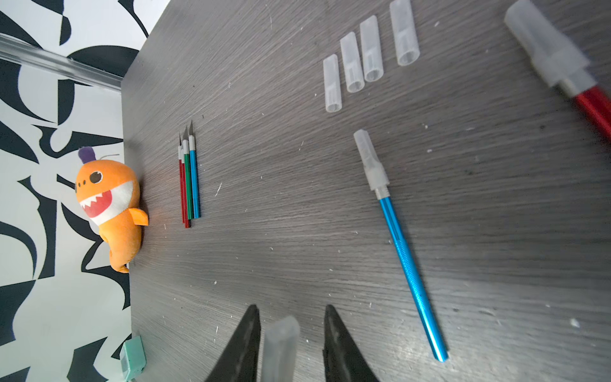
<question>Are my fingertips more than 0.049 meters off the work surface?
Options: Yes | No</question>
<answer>Yes</answer>
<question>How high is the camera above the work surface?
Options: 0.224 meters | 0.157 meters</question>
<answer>0.157 meters</answer>
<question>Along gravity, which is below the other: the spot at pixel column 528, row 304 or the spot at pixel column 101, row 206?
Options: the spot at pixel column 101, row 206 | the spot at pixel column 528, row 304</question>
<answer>the spot at pixel column 528, row 304</answer>
